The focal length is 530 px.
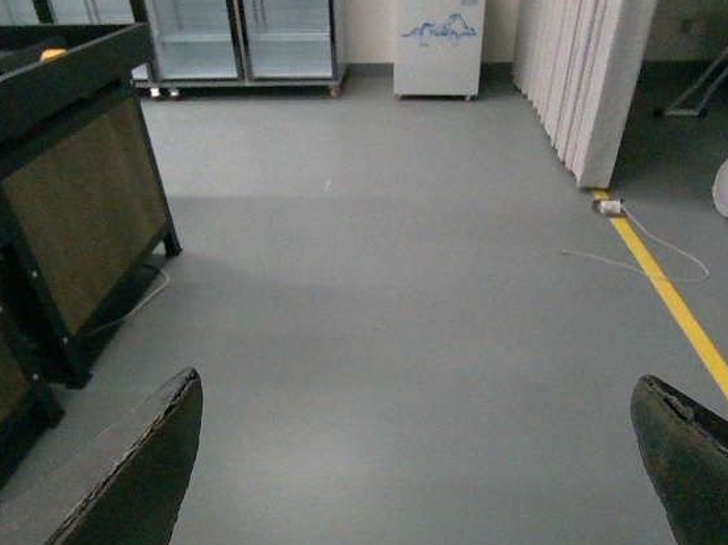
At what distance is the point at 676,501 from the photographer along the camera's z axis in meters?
0.086

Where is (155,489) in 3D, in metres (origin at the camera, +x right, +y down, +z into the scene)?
(-0.033, 0.034, 0.082)

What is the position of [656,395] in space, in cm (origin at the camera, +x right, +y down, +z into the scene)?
(5.2, 2.2, 9.2)

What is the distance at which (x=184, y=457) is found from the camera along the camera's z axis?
0.091m

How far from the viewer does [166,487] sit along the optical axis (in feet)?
0.279

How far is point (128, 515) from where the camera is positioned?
75 mm

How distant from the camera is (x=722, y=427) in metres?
0.080

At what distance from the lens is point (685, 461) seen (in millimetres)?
83

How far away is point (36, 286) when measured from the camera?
1.102m

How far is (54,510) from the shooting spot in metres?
0.065

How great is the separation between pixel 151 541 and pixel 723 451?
8.8cm

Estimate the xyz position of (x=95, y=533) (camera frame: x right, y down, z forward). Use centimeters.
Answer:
(-3.5, 3.4, 6.8)

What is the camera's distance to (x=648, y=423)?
94mm
